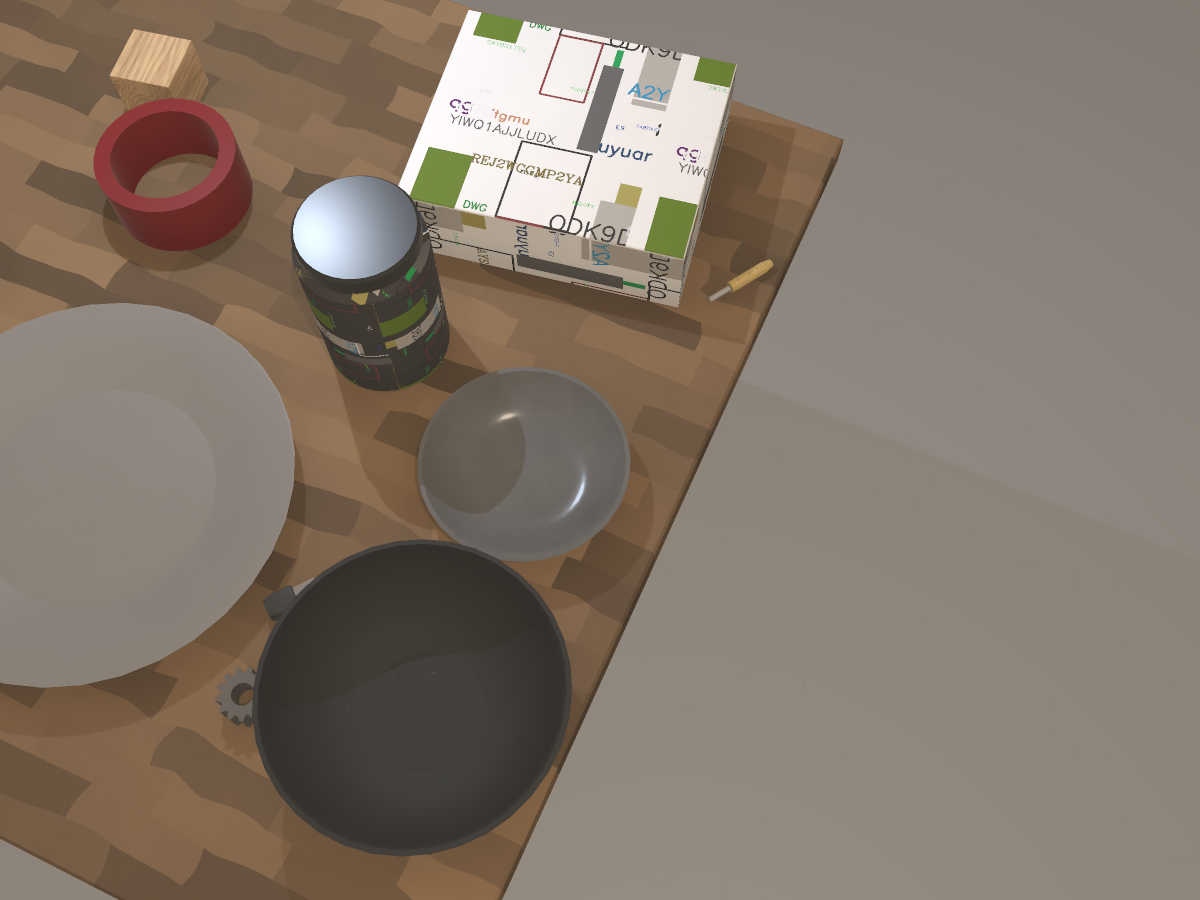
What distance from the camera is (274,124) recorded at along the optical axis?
0.927m

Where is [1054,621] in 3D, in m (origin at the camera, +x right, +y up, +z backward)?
(0.606, -0.229, -1.617)

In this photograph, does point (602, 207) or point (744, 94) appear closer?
point (602, 207)

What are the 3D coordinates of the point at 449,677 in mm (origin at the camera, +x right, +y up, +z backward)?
(-93, -140, -747)

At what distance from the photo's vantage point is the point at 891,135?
6.396 ft

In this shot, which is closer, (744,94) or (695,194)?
(695,194)

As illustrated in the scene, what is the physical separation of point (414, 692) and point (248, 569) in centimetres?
13.0

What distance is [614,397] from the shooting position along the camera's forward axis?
2.731ft

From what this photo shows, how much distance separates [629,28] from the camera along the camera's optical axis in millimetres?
2039

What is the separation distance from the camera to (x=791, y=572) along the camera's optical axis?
1.643 m

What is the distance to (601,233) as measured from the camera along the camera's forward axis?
812 mm

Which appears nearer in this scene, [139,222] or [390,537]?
[390,537]

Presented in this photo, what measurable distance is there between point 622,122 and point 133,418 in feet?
1.288

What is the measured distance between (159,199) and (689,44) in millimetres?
1366

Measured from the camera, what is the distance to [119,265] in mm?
874

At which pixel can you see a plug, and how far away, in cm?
(744,279), 86.3 cm

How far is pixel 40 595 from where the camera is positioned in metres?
0.767

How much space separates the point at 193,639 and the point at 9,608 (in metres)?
0.127
